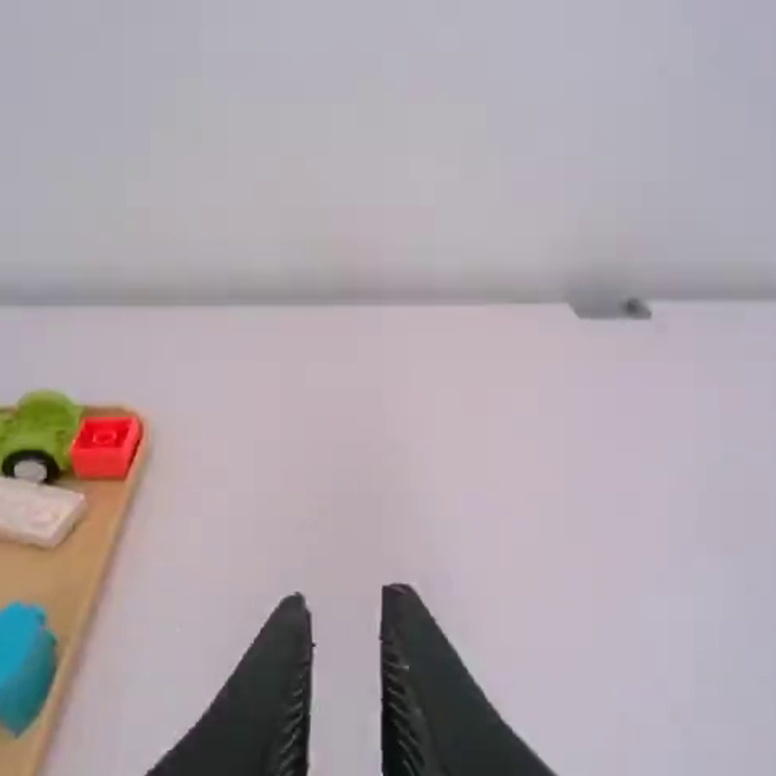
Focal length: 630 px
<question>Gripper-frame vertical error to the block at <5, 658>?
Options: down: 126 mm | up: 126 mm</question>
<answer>down: 126 mm</answer>
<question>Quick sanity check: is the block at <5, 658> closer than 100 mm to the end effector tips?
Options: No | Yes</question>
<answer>No</answer>
